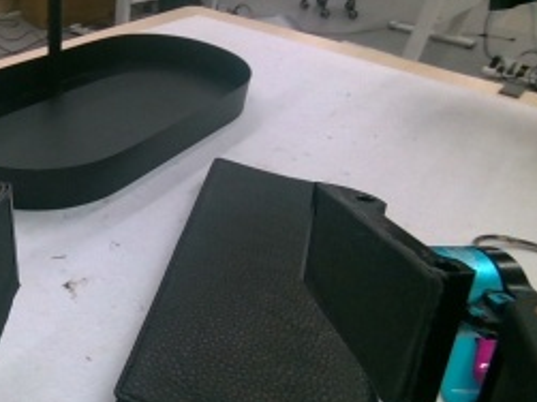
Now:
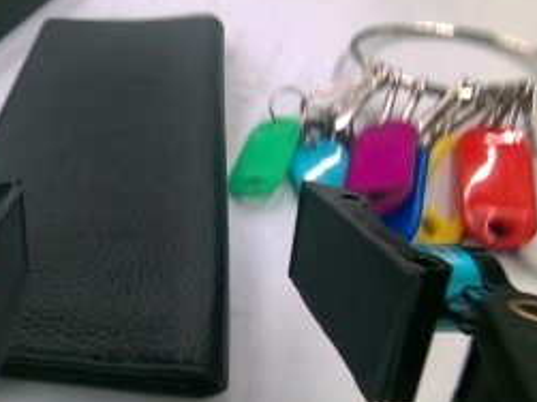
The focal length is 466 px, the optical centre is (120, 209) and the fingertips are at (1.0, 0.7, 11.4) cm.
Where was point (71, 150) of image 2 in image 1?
[248, 277]
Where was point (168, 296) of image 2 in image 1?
out of view
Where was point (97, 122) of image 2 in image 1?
[265, 259]
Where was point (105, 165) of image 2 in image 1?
[276, 297]
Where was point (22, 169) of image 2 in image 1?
[207, 282]
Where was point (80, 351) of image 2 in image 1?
out of view
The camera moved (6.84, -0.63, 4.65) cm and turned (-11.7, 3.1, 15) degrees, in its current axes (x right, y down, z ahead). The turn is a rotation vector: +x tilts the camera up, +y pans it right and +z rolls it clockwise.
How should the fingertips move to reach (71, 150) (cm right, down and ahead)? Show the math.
Same point in image 1: (248, 277)
Lens distortion: small
With the camera's turn undone = (248, 277) rotated by (11.7, -3.1, -15) degrees = (222, 151)
Parallax in x = 222 - 71 = 151 px
Pixels from centre = 222 - 120 = 102 px
Depth = (focal length * move right - pixels from centre * move ahead) / parallax = (466 * 6.84 - 102 * 4.65) / 151 = (3187.44 - 474.3) / 151 = 2713.14 / 151 = 18.0 cm
Right of the camera = (x - centre x) * depth / focal length = (71 - 120) * 18.0 / 466 = -1.9 cm
Down from the camera = (y - centre y) * depth / focal length = (150 - 209) * 18.0 / 466 = -2.3 cm
Offset = (right, down, depth) - fingertips = (-1.9, -2.3, 18.0) - (1.0, 0.7, 11.4) = (-2.9, -3.0, 6.6) cm
Between the fingers? no
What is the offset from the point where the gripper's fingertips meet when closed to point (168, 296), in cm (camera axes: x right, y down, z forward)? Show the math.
Same point in image 1: out of view, so can't triangulate
Depth ≈ 13.8 cm
Right of the camera = (x - centre x) * depth / focal length = (168 - 120) * 13.8 / 466 = 1.4 cm
Down from the camera = (y - centre y) * depth / focal length = (296 - 209) * 13.8 / 466 = 2.6 cm
Offset = (right, down, depth) - fingertips = (1.4, 2.6, 13.8) - (1.0, 0.7, 11.4) = (0.4, 1.9, 2.4) cm
Between the fingers? no
